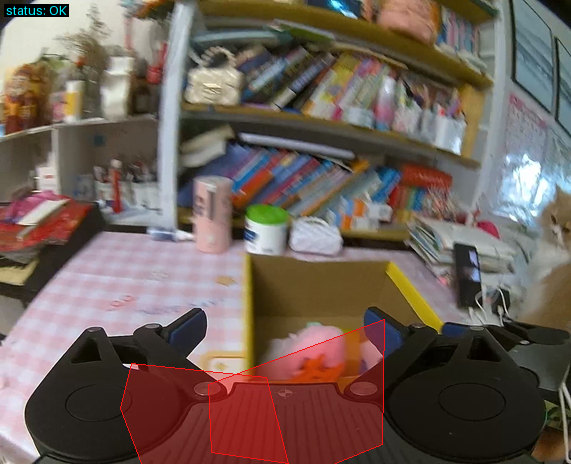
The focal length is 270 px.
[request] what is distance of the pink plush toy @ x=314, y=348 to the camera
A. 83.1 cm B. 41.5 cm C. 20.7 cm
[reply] C.
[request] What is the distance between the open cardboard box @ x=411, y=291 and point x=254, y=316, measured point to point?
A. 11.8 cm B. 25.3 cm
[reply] B.
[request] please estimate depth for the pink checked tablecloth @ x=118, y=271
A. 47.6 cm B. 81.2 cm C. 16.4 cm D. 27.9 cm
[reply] A.
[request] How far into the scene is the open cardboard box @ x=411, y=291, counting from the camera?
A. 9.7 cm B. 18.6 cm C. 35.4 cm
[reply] C.
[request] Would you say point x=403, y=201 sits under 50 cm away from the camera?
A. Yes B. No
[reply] B.
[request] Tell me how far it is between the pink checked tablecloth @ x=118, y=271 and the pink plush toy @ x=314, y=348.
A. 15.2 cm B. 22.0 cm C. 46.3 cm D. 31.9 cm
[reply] C.
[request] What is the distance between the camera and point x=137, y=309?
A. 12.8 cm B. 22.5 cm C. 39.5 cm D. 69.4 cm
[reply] C.
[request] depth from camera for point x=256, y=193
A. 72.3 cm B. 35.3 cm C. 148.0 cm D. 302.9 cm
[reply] A.
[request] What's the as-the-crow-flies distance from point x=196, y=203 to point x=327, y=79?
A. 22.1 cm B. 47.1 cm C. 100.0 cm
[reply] B.
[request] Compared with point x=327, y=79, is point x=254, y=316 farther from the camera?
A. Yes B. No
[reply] B.
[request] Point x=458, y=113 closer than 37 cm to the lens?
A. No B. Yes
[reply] A.
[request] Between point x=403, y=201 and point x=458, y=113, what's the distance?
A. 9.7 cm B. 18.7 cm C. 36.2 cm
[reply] C.
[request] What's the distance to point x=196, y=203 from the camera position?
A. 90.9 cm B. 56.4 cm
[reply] B.
